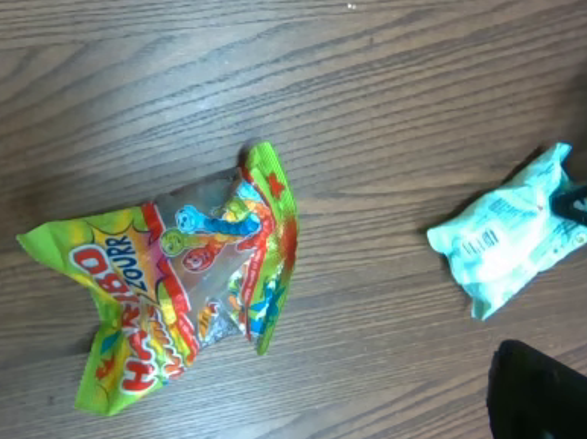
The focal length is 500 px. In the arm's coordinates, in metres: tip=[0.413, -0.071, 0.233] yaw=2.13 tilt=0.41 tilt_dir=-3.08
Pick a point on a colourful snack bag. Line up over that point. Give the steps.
Colourful snack bag: pixel (181, 260)
Spot straight below the gripper: (152, 215)
Gap right in the image ≈ 0.017 m
Gap up in the image ≈ -0.024 m
Image right, in the arm's axes = (cos(yaw), sin(yaw)) = (cos(2.13), sin(2.13)) = (-0.531, 0.848)
Image up, in the arm's axes = (-sin(yaw), cos(yaw)) = (-0.848, -0.531)
Move = gap right · image right + gap up · image up = 0.017 · (-0.531, 0.848) + (-0.024) · (-0.848, -0.531) = (0.011, 0.027) m
Target = tip + move = (0.413, -0.071) + (0.011, 0.027) = (0.424, -0.044) m
Length of the move = √(0.011² + 0.027²) = 0.029 m
Lined up before the move (within 0.02 m)? 0.029 ≥ 0.02, so no
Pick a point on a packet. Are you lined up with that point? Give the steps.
Packet: pixel (505, 239)
Spot straight below the gripper: (152, 215)
Gap right in the image ≈ 0.253 m
Gap up in the image ≈ -0.023 m
Image right, in the arm's axes = (cos(yaw), sin(yaw)) = (cos(2.13), sin(2.13)) = (-0.531, 0.848)
Image up, in the arm's axes = (-sin(yaw), cos(yaw)) = (-0.848, -0.531)
Move = gap right · image right + gap up · image up = 0.253 · (-0.531, 0.848) + (-0.023) · (-0.848, -0.531) = (-0.115, 0.227) m
Target = tip + move = (0.413, -0.071) + (-0.115, 0.227) = (0.298, 0.156) m
Length of the move = √((-0.115)² + 0.227²) = 0.254 m
Lined up (within 0.02 m)? 0.254 ≥ 0.02, so no
